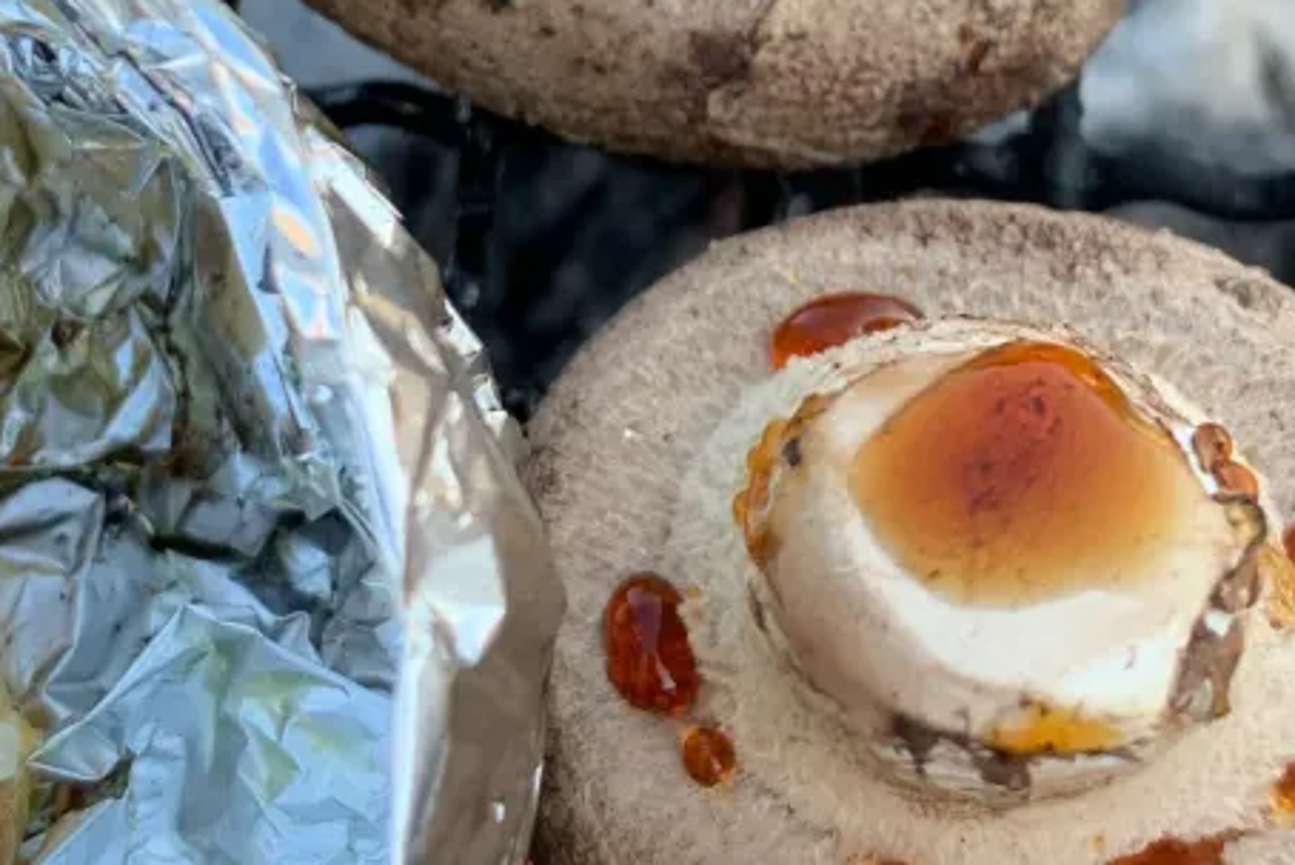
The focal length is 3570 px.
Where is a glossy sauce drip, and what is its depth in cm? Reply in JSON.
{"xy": [1022, 478], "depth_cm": 14.5}
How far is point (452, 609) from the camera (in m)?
0.15
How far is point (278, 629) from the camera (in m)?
0.17
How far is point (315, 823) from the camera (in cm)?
16.3
